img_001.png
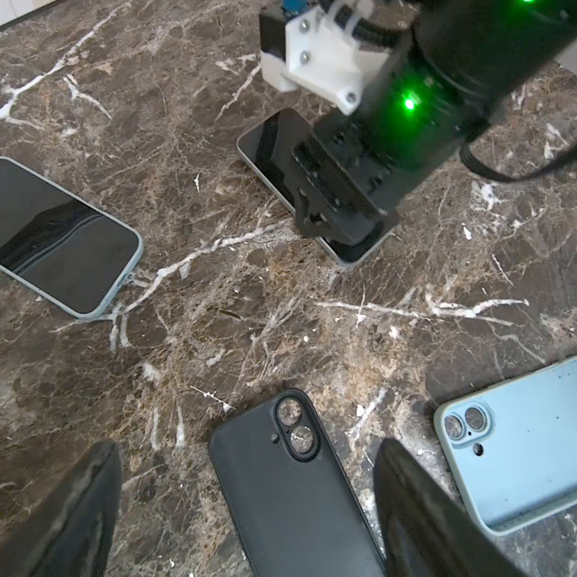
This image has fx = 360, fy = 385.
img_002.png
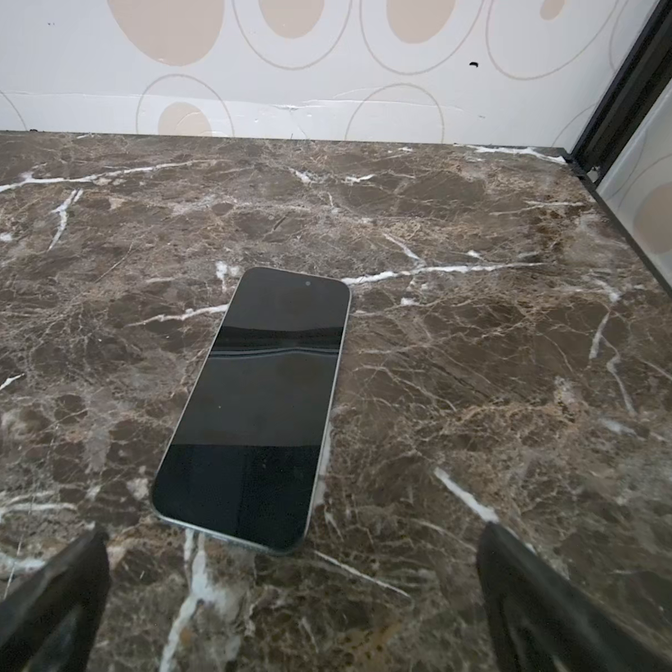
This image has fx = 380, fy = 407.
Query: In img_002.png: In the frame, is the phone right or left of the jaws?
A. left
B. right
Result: A.
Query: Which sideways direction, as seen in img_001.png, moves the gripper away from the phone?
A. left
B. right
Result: B.
